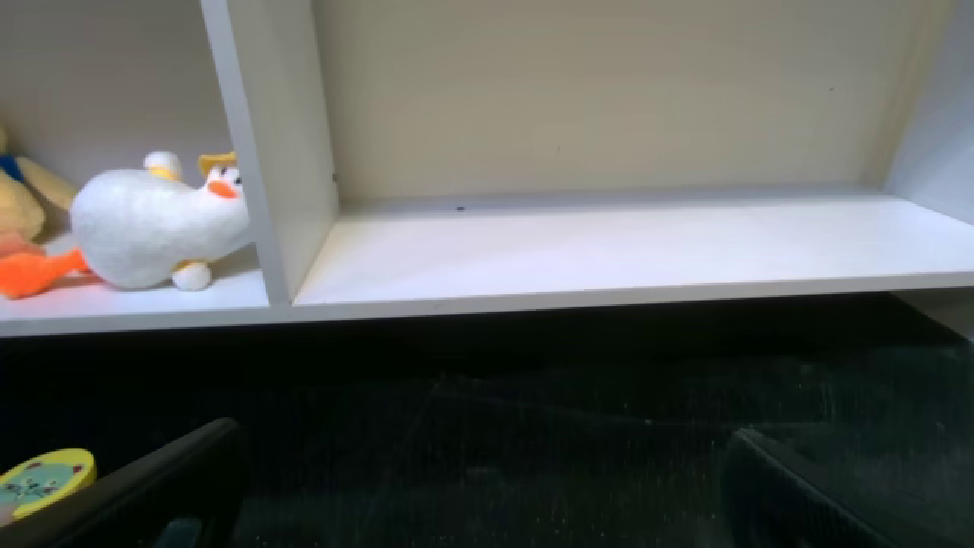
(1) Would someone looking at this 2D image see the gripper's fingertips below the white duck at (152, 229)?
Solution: Yes.
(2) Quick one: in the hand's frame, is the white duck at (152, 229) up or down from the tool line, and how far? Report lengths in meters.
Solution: 0.042 meters down.
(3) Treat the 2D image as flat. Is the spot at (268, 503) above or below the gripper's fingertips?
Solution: Below.
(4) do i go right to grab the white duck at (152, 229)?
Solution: No.
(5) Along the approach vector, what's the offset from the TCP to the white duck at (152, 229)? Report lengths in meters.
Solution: ~0.202 meters.
